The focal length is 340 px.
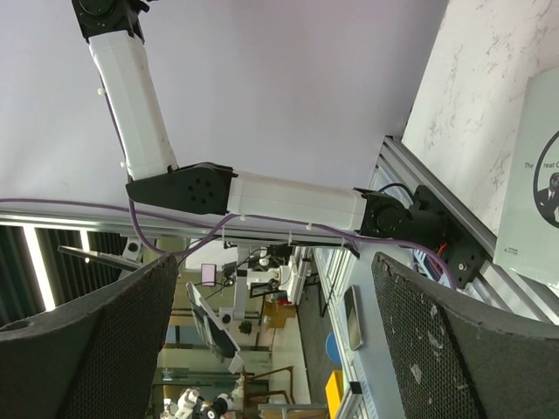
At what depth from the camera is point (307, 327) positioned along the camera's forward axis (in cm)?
462.6

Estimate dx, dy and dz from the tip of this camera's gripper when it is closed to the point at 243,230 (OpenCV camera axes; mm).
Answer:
(-86, 32, 722)

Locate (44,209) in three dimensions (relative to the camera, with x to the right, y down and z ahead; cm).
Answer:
(-56.5, -0.3, 82.1)

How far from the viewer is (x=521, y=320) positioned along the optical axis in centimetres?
7.6

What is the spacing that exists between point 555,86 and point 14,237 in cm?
339.7

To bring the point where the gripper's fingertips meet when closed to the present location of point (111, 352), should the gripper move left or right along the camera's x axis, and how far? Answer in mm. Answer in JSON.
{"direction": "left", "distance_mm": 42}

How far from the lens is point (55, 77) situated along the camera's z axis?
2.185 feet

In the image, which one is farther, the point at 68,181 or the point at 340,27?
the point at 68,181

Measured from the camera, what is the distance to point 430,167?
0.596m

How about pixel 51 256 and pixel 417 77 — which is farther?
pixel 51 256

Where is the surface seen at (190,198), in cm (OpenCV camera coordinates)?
(-11.3, -1.5, 44.5)

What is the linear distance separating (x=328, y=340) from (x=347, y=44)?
1660mm

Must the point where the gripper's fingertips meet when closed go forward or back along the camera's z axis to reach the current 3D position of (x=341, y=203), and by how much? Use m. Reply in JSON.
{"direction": "forward", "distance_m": 0.334}

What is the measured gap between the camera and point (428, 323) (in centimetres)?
9.2

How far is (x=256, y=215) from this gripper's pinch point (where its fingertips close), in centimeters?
33.0

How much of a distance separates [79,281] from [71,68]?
12.473 ft

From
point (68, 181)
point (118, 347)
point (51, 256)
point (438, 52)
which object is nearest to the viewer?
point (118, 347)

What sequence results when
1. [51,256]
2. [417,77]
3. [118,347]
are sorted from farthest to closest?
[51,256] → [417,77] → [118,347]

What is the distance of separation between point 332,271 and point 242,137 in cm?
55.2

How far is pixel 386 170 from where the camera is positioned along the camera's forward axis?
76.6 centimetres

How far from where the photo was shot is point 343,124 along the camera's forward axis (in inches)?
30.05

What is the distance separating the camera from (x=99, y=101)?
2.287 feet

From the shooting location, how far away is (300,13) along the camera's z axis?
634 mm

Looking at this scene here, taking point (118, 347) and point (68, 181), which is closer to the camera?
point (118, 347)

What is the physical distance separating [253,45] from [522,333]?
69.5 centimetres

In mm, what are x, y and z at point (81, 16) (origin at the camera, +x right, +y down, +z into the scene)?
(-230, -228, 396)

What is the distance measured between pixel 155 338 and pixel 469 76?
1.865 feet
